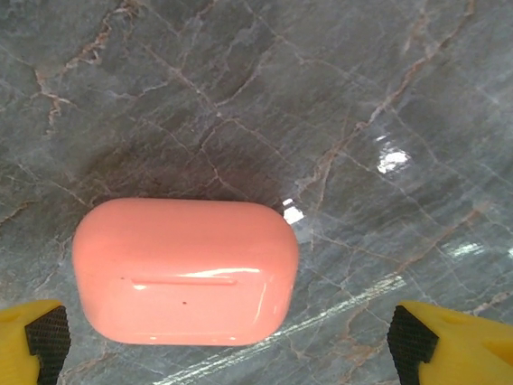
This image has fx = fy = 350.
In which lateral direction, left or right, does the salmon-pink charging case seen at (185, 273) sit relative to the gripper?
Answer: Left.
